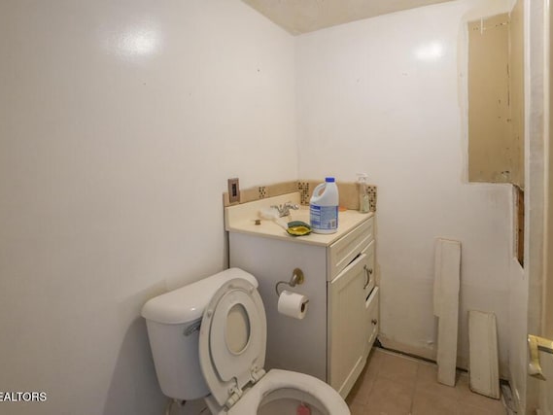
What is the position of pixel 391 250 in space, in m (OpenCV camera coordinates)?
(0.73, 0.27, 1.99)

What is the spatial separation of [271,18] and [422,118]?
108 centimetres

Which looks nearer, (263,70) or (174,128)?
(174,128)

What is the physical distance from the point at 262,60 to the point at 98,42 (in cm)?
102

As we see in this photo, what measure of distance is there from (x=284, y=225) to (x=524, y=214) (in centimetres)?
105

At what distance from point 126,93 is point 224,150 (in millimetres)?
556

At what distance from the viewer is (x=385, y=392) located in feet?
5.61

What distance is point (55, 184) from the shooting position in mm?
943

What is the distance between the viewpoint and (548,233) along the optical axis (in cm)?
75

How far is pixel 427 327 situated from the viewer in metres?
1.93

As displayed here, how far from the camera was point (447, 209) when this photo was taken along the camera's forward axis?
181 centimetres

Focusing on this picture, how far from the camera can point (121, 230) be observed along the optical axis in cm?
113

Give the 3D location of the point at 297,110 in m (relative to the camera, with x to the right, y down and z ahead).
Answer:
(0.15, -0.69, 2.22)

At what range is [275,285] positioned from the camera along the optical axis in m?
1.47

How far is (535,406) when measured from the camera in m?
1.14

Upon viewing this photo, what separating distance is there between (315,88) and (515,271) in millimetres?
1559

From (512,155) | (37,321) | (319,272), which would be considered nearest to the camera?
(37,321)

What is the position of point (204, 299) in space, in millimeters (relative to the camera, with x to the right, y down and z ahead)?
(-266, 341, 1138)

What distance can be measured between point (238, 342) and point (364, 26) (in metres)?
1.92

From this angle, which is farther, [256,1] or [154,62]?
[256,1]

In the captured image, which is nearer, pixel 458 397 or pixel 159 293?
pixel 159 293

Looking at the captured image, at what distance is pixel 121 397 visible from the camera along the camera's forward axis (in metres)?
1.14

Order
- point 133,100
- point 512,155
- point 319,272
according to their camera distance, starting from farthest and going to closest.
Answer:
point 512,155
point 319,272
point 133,100
